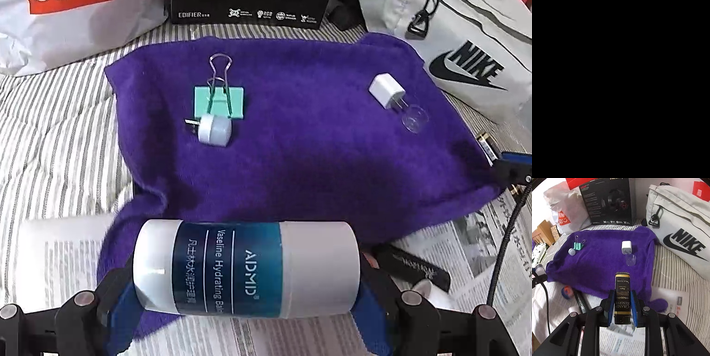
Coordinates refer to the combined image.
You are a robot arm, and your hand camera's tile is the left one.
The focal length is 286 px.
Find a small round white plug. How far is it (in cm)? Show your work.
Location: (214, 131)
Edges: (198, 128), (231, 133)
Apparent size = √((231 − 198)² + (133 − 128)²) = 33 px
Actual size ≈ 2.6 cm
Distance from the camera = focal length × actual size / apparent size = 286 × 2.6 / 33 = 22.5 cm
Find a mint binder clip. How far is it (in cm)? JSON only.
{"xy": [218, 101], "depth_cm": 23.6}
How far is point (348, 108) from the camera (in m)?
0.277
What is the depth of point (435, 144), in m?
0.272
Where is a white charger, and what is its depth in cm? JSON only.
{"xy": [386, 91], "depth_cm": 27.4}
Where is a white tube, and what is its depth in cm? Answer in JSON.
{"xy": [247, 269], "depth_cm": 8.9}
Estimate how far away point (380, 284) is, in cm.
8.1
